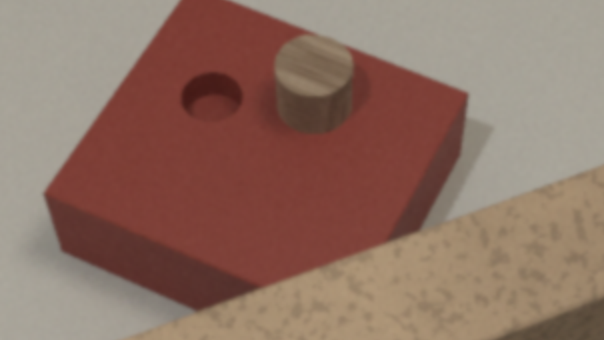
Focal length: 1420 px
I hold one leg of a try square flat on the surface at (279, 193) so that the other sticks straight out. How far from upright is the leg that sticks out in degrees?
0°
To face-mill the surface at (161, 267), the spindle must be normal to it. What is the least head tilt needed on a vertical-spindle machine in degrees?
90°
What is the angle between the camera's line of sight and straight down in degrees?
34°
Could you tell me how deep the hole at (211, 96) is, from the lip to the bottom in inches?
0.4 inches
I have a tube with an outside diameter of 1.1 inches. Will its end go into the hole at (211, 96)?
No
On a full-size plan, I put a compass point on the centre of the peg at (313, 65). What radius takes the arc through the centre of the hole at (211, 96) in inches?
1.1 inches
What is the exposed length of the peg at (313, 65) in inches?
0.7 inches
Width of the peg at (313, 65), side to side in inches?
0.8 inches
